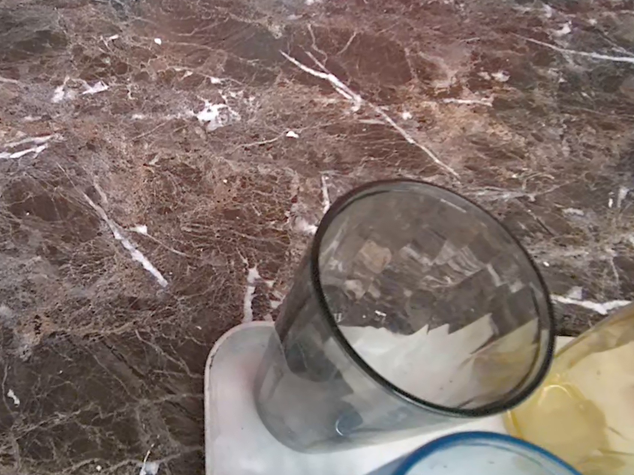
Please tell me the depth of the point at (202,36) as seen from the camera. ~42.6 cm.
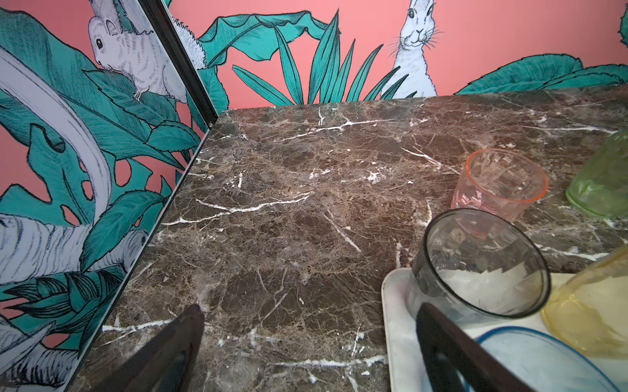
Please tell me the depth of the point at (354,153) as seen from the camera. ~45.8 cm.
